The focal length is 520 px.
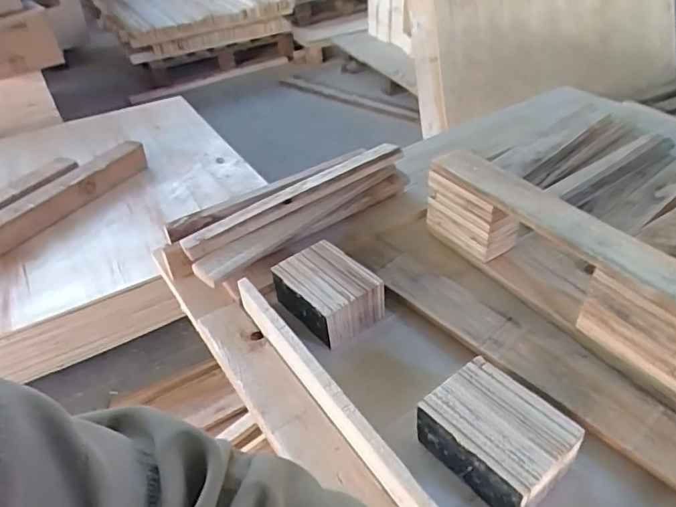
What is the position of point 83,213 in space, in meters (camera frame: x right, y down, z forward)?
(-0.723, -0.113, 1.472)

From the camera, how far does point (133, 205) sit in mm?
1515

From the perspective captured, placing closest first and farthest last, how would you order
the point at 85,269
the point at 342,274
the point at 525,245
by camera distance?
the point at 342,274, the point at 525,245, the point at 85,269

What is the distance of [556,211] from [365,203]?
284 mm

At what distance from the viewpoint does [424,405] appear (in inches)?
19.11

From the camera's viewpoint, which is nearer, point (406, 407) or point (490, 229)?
point (406, 407)

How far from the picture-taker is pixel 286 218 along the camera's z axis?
727 millimetres

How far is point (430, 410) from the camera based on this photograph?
18.92 inches

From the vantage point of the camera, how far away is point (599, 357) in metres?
0.59

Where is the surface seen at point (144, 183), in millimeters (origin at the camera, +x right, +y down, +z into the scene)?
(-585, -211, 1568)

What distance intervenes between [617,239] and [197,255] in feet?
1.64

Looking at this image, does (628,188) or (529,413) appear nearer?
(529,413)

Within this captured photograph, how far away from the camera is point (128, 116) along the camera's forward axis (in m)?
2.04

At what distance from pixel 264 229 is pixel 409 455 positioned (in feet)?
1.15

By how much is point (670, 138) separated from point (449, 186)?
545 mm

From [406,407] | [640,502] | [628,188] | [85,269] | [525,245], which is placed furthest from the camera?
[85,269]

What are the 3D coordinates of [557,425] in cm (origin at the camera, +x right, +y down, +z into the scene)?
(19.5, 15.2, 46.1)

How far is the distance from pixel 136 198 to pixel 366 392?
1.22m

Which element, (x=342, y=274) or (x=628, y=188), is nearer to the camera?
(x=342, y=274)

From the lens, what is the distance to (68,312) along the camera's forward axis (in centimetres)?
123.8

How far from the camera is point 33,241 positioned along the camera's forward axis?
1.39 meters

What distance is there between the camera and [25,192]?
1.39 metres

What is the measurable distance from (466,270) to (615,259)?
0.715ft
